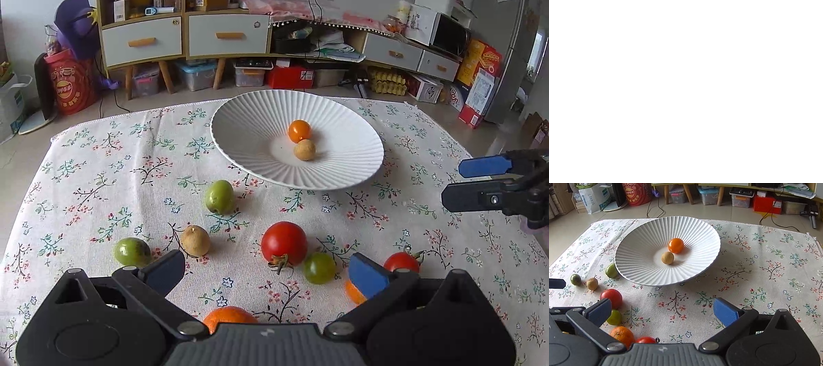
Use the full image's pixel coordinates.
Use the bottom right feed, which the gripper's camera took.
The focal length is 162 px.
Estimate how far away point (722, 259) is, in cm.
31.1
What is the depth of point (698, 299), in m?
0.26
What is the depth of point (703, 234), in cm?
32.8
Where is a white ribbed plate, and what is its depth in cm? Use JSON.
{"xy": [642, 264], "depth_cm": 31.7}
